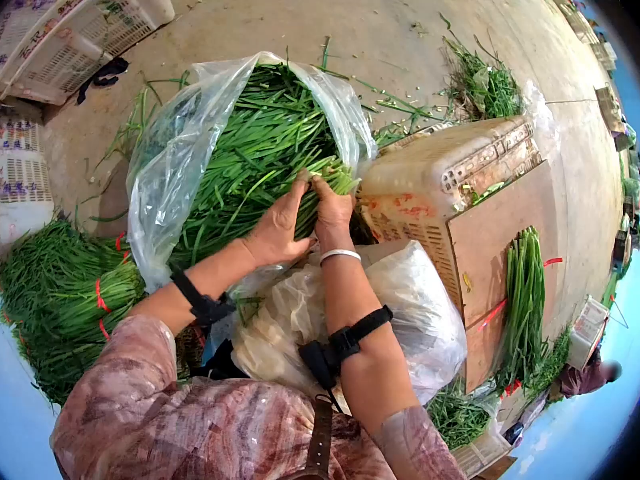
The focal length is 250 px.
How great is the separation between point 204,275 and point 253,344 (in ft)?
0.394

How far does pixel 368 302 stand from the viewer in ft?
1.005

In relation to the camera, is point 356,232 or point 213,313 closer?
point 213,313

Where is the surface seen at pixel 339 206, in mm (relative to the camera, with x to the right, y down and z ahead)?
(30, -51, 376)

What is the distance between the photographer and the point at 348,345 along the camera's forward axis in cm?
26.9

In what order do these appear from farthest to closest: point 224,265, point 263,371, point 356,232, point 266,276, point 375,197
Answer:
point 356,232, point 375,197, point 266,276, point 224,265, point 263,371

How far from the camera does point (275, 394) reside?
208mm

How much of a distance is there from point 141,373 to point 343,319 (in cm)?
23.3

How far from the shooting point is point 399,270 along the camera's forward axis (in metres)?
0.341

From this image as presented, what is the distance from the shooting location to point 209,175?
1.442ft

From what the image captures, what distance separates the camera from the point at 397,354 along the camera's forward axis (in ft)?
0.821

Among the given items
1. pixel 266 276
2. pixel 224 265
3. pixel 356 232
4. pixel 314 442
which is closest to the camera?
pixel 314 442

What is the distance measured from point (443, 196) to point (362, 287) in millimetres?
192

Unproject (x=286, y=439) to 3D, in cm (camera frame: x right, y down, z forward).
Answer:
(-2.6, 18.3, 16.8)

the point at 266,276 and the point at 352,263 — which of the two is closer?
the point at 352,263

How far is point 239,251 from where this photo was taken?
33.7cm

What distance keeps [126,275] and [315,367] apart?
448mm

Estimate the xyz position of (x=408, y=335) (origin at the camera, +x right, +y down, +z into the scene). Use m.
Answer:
(0.125, 0.129, 0.305)

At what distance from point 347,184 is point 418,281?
18.3cm

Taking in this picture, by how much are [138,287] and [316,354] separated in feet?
1.344

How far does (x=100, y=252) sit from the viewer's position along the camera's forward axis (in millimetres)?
487

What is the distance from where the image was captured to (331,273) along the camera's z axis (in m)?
0.345

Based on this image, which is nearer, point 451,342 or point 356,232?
point 451,342
